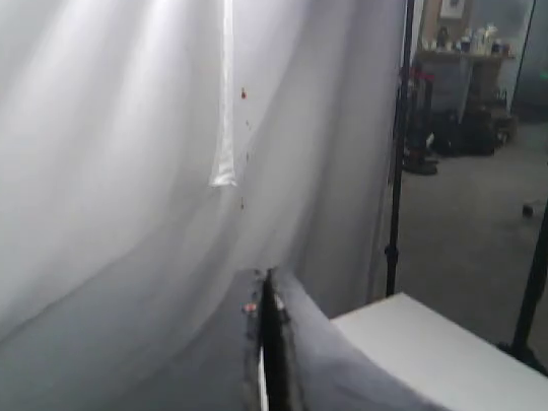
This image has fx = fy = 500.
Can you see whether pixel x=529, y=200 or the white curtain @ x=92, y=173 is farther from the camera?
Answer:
pixel x=529, y=200
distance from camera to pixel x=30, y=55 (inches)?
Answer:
29.3 in
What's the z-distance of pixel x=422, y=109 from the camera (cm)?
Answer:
437.7 cm
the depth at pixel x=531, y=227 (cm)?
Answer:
349.5 cm
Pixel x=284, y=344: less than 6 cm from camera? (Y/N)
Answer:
N
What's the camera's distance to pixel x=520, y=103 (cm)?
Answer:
428.6 cm
